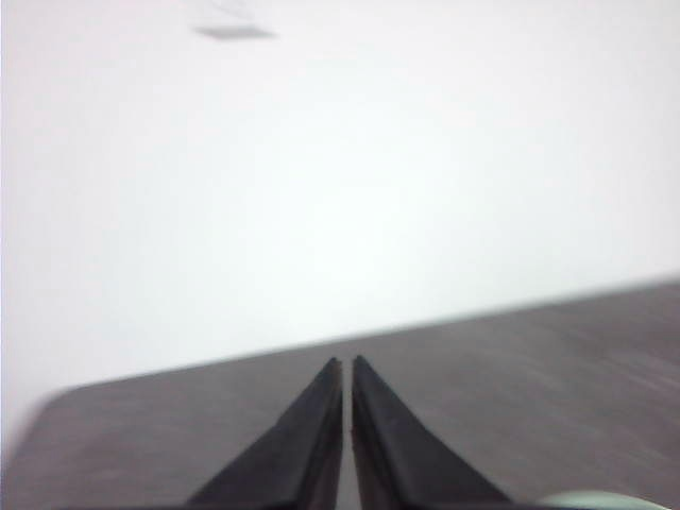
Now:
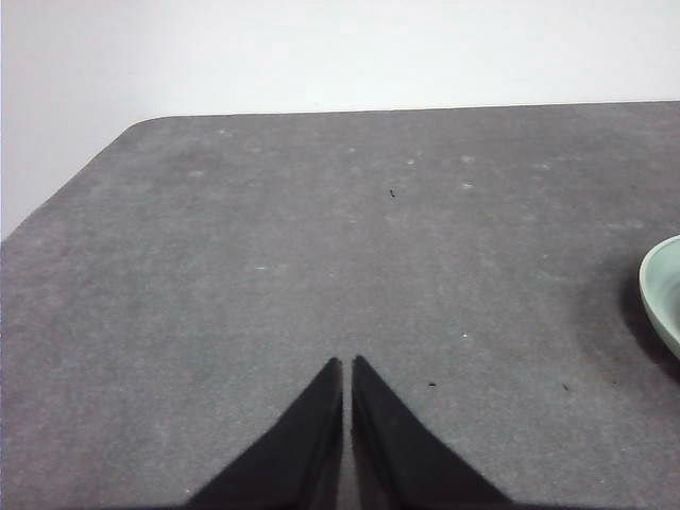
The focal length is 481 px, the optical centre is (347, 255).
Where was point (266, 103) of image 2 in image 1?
[164, 362]
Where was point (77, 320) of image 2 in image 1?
out of view
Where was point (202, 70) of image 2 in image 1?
[99, 344]
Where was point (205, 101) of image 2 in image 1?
[103, 370]
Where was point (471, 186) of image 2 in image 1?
hidden
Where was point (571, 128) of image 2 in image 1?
[434, 354]
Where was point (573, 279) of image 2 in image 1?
out of view
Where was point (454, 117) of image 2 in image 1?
[338, 352]
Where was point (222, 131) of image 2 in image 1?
[121, 403]
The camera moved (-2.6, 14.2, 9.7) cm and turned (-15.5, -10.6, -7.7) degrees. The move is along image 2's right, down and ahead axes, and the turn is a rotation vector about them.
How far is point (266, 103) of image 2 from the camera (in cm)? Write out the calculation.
Match in image 1: (164, 362)
Lens distortion: small
Without the rotation = (164, 362) rotated by (15.5, 10.6, 7.7) degrees = (259, 210)
Shift in y = 210 − 103 = 107 px
Pixels from centre = 210 − 255 = -45 px
Depth = (focal length × move down − pixels from centre × move ahead) / shift = (481 × 14.2 − (-45) × 9.7) / 107 = (6830.2 − (-436.5)) / 107 = 7266.7 / 107 = 67.9 cm
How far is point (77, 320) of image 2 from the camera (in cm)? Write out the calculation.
Match in image 1: out of view, so can't triangulate
Depth ≈ 32.1 cm
